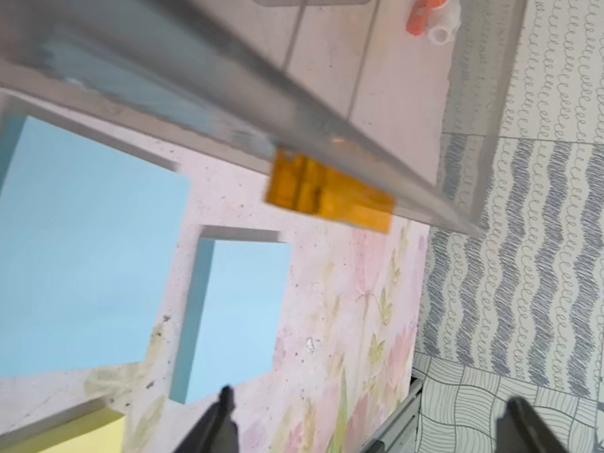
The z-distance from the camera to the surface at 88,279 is 7.4 inches.
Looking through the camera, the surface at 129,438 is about 9.2 inches away.
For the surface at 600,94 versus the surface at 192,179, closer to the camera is the surface at 192,179.
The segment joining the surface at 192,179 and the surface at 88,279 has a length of 2.7 inches.
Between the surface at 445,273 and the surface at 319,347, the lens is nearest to the surface at 319,347.
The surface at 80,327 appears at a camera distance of 7.5 inches.
